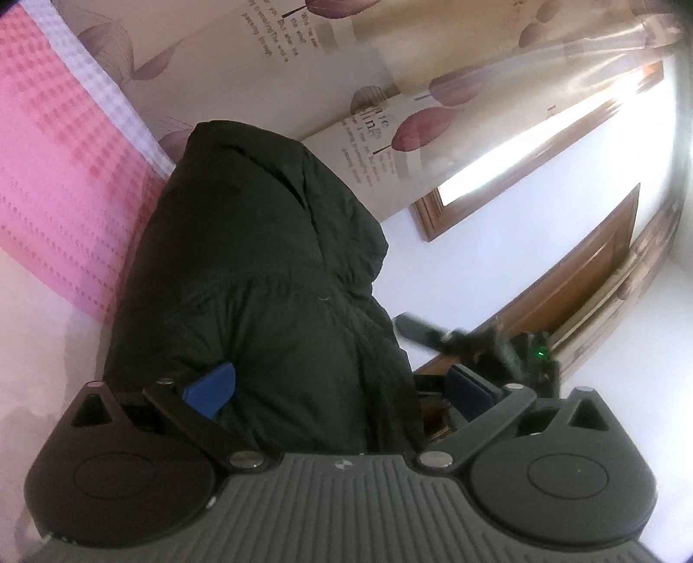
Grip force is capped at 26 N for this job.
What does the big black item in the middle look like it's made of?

It looks like it's made of a soft woven fabric, possibly nylon.

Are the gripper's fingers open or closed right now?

The gripper's fingers are open, with a wide gap between them.

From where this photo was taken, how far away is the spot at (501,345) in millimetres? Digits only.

240

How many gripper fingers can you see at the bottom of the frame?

There are two gripper fingers, one on each side.

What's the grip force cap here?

26 N

